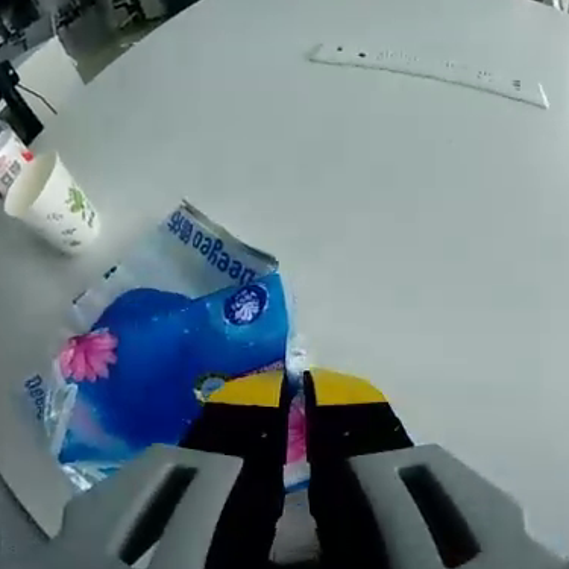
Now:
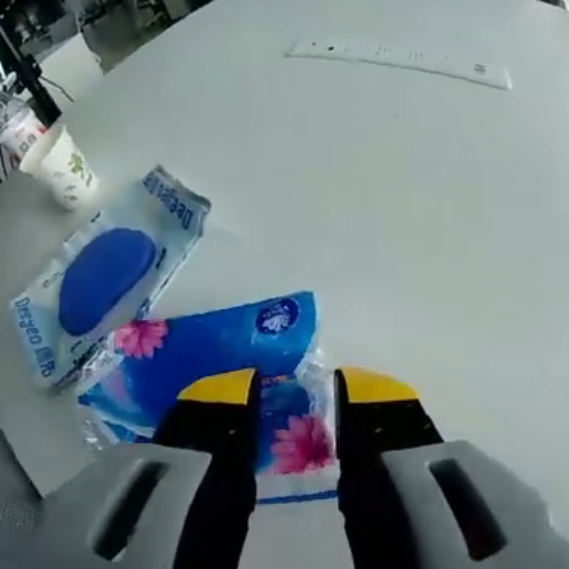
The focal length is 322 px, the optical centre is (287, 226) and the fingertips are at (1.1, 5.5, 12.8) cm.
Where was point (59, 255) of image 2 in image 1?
[68, 321]
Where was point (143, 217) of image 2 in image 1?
[177, 274]
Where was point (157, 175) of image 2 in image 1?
[186, 215]
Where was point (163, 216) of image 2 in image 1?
[209, 276]
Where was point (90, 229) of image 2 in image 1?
[106, 288]
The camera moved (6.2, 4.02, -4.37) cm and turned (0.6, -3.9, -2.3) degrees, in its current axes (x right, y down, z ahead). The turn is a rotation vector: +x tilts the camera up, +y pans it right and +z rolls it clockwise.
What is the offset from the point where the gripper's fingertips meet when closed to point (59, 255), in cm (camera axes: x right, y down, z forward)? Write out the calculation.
In image 1: (68, 321)
Lens distortion: too large to triangulate
Estimated depth ≈ 25.0 cm
Right of the camera ≈ -21.8 cm
Down from the camera ≈ 2.8 cm
From the fingertips = (right, down, depth) - fingertips = (-21.8, 2.8, 25.0) - (1.1, 5.5, 12.8) = (-22.9, -2.7, 12.2) cm
Between the fingers? no
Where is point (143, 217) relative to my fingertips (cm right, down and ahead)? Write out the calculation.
In image 1: (177, 274)
Lens distortion: too large to triangulate
Estimated depth ≈ 25.5 cm
Right of the camera ≈ -12.3 cm
Down from the camera ≈ -0.8 cm
From the fingertips = (right, down, depth) - fingertips = (-12.3, -0.8, 25.5) - (1.1, 5.5, 12.8) = (-13.4, -6.3, 12.7) cm
Between the fingers? no
